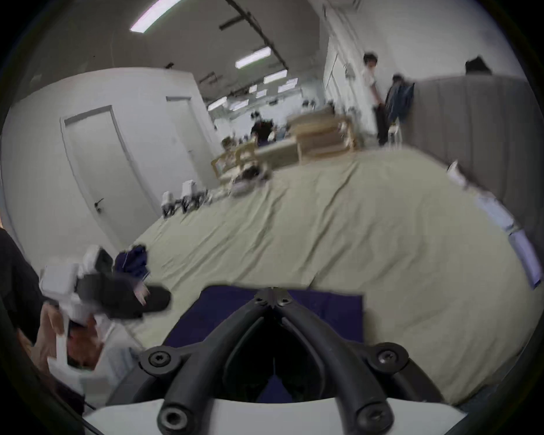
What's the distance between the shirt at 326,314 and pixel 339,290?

6.2 centimeters

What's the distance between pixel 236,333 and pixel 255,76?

891.1 centimeters

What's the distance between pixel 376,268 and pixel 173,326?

44.6 centimeters

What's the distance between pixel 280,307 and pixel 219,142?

432.3 centimeters

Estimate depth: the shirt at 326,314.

20.3 centimeters

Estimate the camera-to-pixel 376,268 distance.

25.2 centimeters

